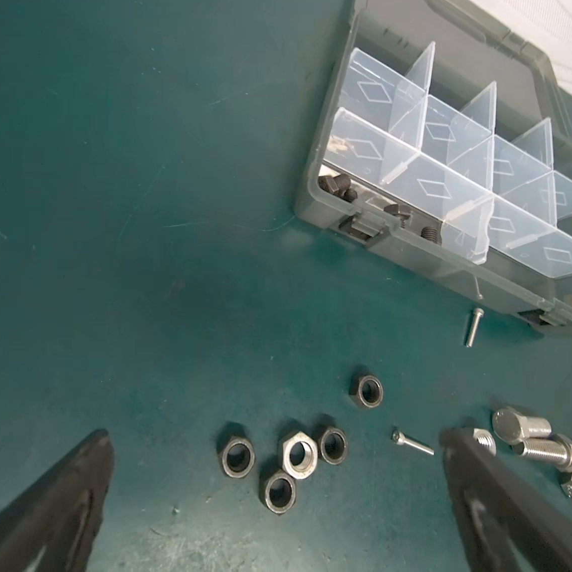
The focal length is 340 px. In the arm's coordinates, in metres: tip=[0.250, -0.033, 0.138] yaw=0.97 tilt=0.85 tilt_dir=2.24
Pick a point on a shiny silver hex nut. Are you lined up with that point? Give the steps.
Shiny silver hex nut: pixel (300, 470)
Where the gripper would land if lowered vertically: (203, 421)
Gap right in the image ≈ 0.061 m
Gap up in the image ≈ -0.029 m
Image right, in the arm's axes = (cos(yaw), sin(yaw)) = (cos(0.97), sin(0.97)) = (0.565, 0.825)
Image up, in the arm's axes = (-sin(yaw), cos(yaw)) = (-0.825, 0.565)
Move = gap right · image right + gap up · image up = 0.061 · (0.565, 0.825) + (-0.029) · (-0.825, 0.565) = (0.058, 0.034) m
New position = tip + move = (0.250, -0.033) + (0.058, 0.034) = (0.308, 0.001) m
Distance to move = √(0.058² + 0.034²) = 0.067 m
Lined up (within 0.02 m)? 0.067 ≥ 0.02, so no
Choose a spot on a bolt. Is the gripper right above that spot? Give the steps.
Bolt: pixel (400, 439)
Where the gripper would land if lowered vertically: (203, 421)
Gap right in the image ≈ 0.143 m
Gap up in the image ≈ -0.016 m
Image right, in the arm's axes = (cos(yaw), sin(yaw)) = (cos(0.97), sin(0.97)) = (0.565, 0.825)
Image up, in the arm's axes = (-sin(yaw), cos(yaw)) = (-0.825, 0.565)
Move = gap right · image right + gap up · image up = 0.143 · (0.565, 0.825) + (-0.016) · (-0.825, 0.565) = (0.094, 0.109) m
New position = tip + move = (0.250, -0.033) + (0.094, 0.109) = (0.344, 0.076) m
Distance to move = √(0.094² + 0.109²) = 0.144 m
Lined up (within 0.02 m)? 0.144 ≥ 0.02, so no
